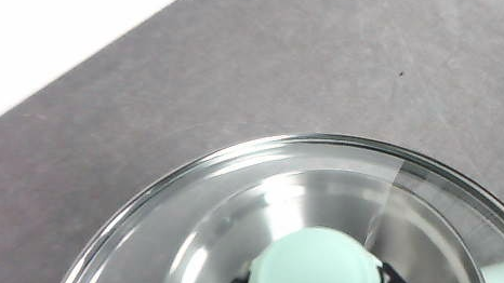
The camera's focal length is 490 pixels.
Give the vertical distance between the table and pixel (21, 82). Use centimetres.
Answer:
1.6 centimeters
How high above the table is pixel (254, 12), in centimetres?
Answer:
0.0 centimeters
